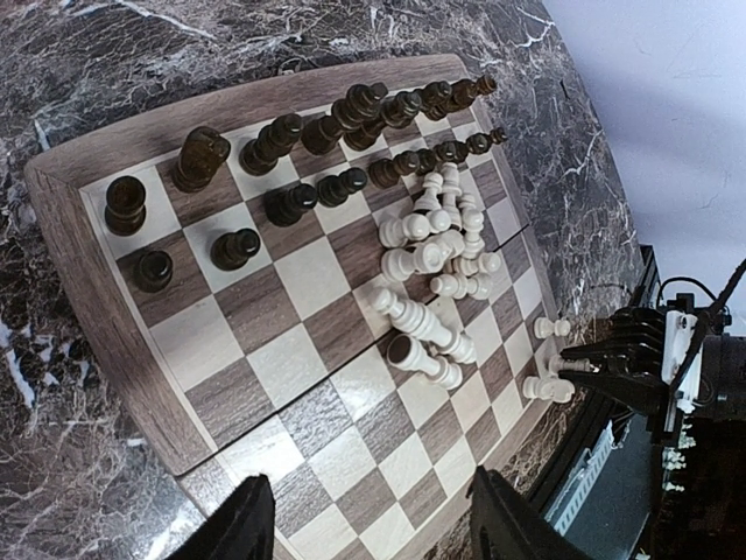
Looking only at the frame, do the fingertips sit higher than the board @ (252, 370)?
No.
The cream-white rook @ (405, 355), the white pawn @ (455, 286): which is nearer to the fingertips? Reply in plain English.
Of the cream-white rook @ (405, 355) and the white pawn @ (455, 286), the one with less distance to the fingertips is the cream-white rook.
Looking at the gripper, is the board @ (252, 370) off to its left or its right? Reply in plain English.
To line up with the board, the gripper must shift left.
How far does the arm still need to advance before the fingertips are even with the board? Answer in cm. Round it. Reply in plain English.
Measured along the approach axis, the fingertips are short of the board by 7 cm.
